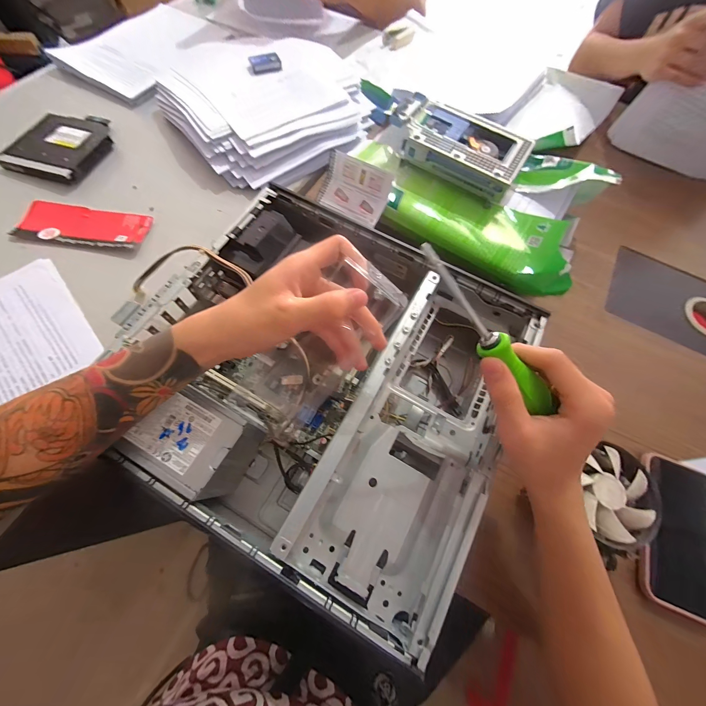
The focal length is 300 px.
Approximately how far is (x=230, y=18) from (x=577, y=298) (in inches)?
40.85

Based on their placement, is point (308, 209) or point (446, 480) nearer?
point (446, 480)

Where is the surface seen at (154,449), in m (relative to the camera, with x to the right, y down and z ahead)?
(-0.169, 0.082, 0.253)

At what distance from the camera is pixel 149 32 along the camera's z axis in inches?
25.19

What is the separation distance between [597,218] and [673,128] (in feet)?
0.571

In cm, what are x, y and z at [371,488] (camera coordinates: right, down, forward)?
(1.7, 12.3, 27.0)

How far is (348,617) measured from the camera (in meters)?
0.220

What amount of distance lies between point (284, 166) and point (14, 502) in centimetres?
52.0

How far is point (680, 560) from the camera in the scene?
36.8 cm

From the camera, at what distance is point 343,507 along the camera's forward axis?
26.4cm

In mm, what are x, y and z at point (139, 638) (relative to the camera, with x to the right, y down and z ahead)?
(-666, 889, 926)

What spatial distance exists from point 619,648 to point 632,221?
2.547ft

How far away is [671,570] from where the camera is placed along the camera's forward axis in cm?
37.9

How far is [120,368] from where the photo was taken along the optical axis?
212mm

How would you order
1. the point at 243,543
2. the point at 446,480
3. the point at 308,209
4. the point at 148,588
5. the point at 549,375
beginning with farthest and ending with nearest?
1. the point at 148,588
2. the point at 308,209
3. the point at 446,480
4. the point at 243,543
5. the point at 549,375

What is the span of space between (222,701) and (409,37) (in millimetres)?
1178

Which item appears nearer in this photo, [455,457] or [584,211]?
[455,457]

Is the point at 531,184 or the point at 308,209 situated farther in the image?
the point at 531,184

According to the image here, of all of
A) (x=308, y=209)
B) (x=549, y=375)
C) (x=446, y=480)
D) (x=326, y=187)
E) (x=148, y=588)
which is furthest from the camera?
(x=148, y=588)

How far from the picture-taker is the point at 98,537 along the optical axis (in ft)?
1.602

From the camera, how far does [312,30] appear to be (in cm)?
73.7

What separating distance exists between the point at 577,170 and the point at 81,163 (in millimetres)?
773

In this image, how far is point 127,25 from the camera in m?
0.643
